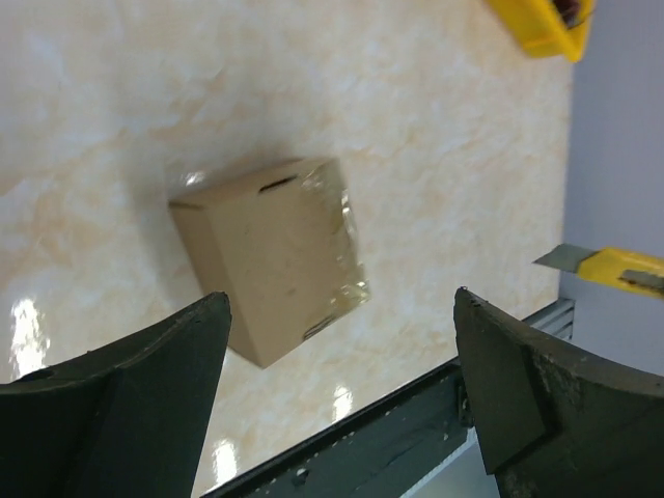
[INFO] the express box at (272,259) vs the point at (500,156) farther: the point at (500,156)
[INFO] the point at (76,398) vs the table at (436,135) farther: the table at (436,135)
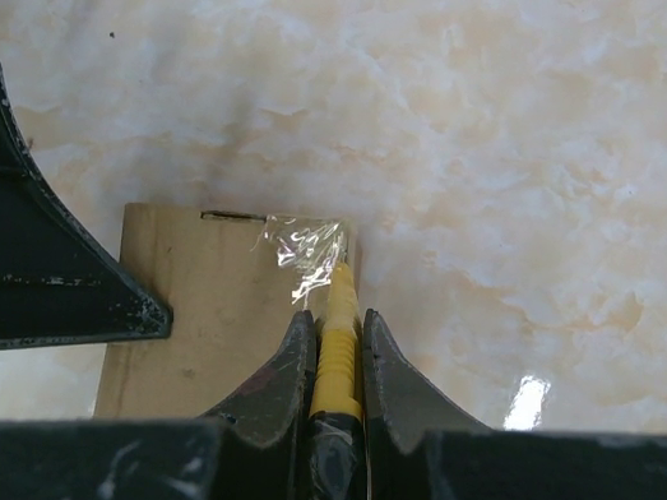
[INFO] the point at (167,406) vs the yellow utility knife at (338,329) farther: the point at (167,406)
[INFO] the point at (457,352) vs the point at (235,376) farther: the point at (457,352)
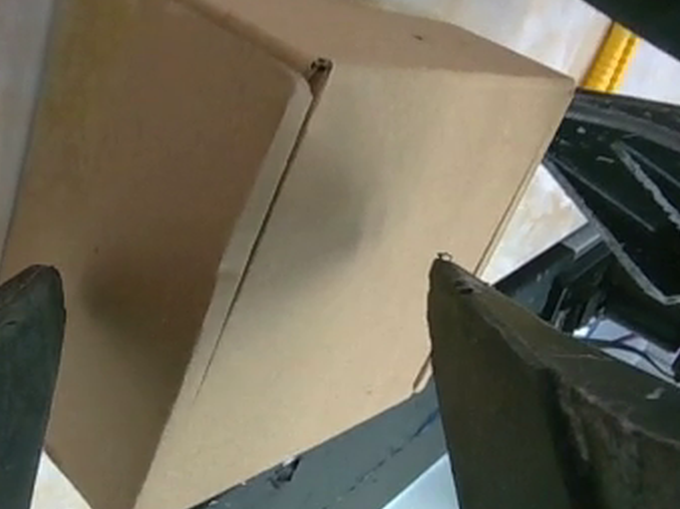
[INFO] the point at (524,163) vs the express box at (265,243) farther: the point at (524,163)
[INFO] the point at (185,187) vs the point at (520,487) farther: the point at (185,187)
